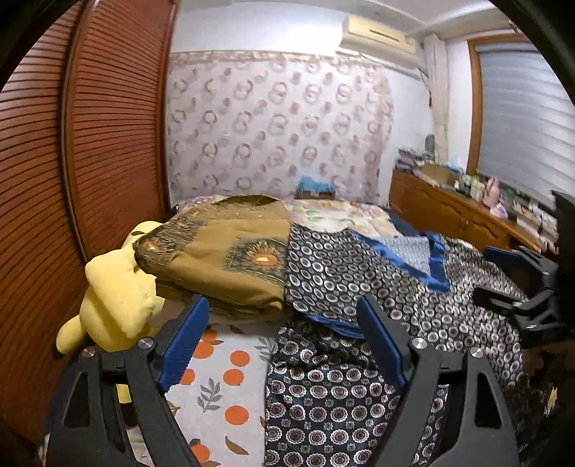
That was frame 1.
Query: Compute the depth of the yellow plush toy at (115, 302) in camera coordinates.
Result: 0.32 metres
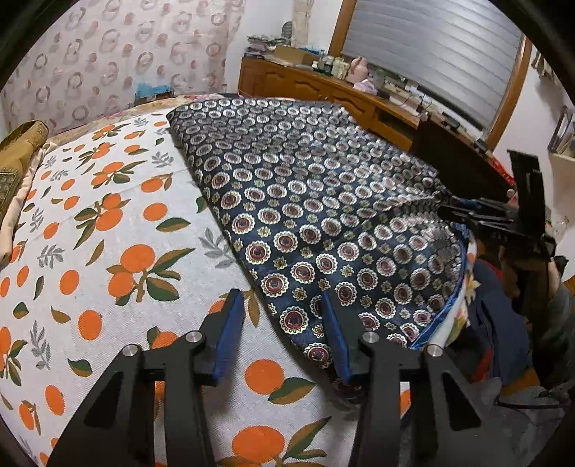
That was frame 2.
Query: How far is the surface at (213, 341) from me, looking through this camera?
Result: 0.08 metres
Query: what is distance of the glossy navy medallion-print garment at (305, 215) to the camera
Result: 0.17 metres
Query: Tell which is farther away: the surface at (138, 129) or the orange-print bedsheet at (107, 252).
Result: the surface at (138, 129)
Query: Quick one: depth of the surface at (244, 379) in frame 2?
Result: 0.11 metres
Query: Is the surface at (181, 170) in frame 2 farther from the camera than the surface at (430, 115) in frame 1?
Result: no
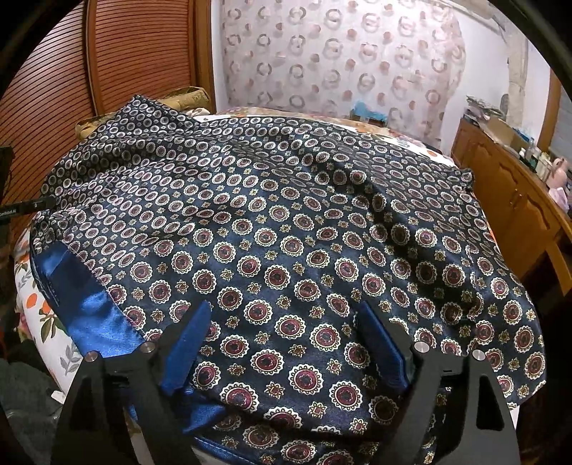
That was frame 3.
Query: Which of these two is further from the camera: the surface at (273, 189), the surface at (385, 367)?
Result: the surface at (273, 189)
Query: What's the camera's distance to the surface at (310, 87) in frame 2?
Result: 1.29 metres
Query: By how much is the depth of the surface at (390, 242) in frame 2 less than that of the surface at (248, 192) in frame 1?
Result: 1.96 metres
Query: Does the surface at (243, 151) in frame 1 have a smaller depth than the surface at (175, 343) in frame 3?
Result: no
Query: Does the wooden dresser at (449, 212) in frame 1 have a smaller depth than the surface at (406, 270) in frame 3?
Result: no
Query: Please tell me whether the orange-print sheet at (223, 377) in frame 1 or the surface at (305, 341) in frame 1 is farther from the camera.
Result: the surface at (305, 341) in frame 1
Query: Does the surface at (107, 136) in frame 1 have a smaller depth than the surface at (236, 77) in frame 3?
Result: yes
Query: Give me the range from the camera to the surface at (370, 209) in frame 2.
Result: 0.19 metres
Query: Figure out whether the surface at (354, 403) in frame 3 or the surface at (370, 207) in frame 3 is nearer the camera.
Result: the surface at (354, 403) in frame 3
